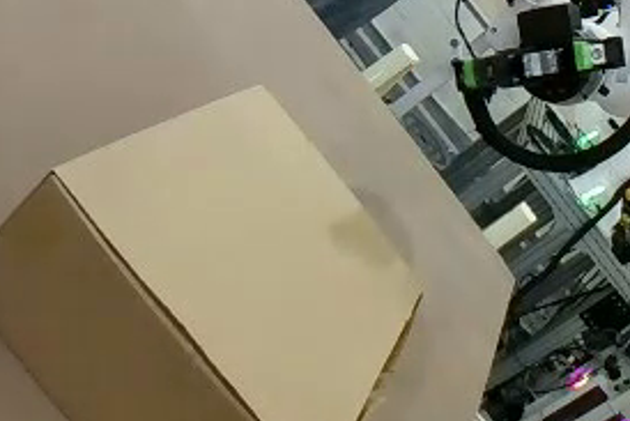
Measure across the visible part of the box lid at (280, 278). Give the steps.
True size ≈ 17.7 cm
Opposite edges: (154, 126), (371, 389)
Apparent size = √((371 − 154)² + (389 − 126)²) = 341 px
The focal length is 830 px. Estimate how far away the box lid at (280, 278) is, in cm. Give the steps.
Depth = focal length × true size / apparent size = 830 × 17.7 / 341 = 43.1 cm
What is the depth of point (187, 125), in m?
0.437
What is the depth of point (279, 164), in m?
0.498
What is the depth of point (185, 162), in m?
0.414
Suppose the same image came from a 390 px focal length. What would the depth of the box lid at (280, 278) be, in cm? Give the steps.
Depth = focal length × true size / apparent size = 390 × 17.7 / 341 = 20.2 cm
